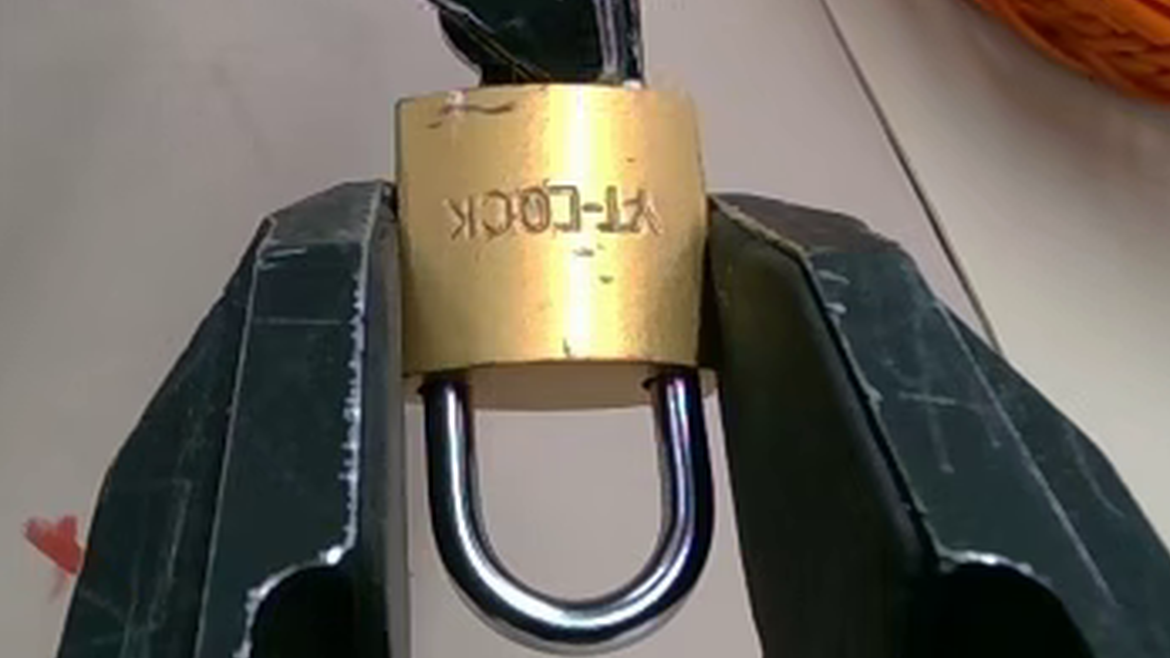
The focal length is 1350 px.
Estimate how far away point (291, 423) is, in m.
0.070
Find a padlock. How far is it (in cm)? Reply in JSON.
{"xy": [554, 204], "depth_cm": 9.7}
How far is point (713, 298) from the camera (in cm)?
10.1
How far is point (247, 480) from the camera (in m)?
0.066
